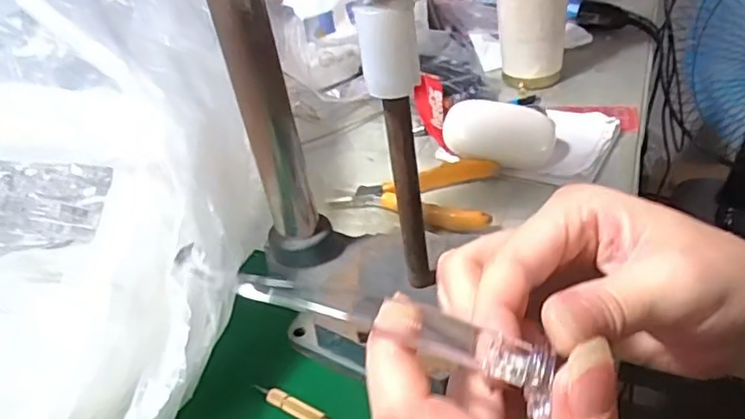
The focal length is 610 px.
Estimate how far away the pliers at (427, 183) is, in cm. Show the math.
Edges: (327, 203), (492, 215)
Real size across the view ≈ 13.8 cm
Size in the image = √((492 - 327)² + (215 - 203)²) = 165 px
Distance from the camera = focal length × real size / size in the image = 610 × 13.8 / 165 = 51.0 cm
